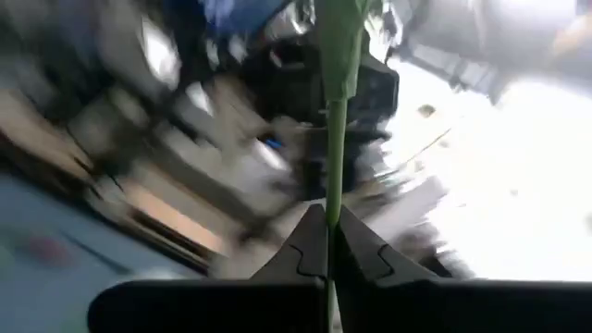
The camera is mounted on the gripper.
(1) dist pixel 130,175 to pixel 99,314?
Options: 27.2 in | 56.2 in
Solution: 27.2 in
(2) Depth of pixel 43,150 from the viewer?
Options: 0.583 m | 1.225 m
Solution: 0.583 m
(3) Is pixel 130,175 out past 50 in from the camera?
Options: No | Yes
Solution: No
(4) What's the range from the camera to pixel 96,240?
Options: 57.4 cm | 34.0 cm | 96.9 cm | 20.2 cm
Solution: 57.4 cm
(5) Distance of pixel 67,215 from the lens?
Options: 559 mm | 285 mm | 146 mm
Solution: 559 mm
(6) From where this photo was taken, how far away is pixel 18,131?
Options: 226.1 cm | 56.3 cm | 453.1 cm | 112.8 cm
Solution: 56.3 cm
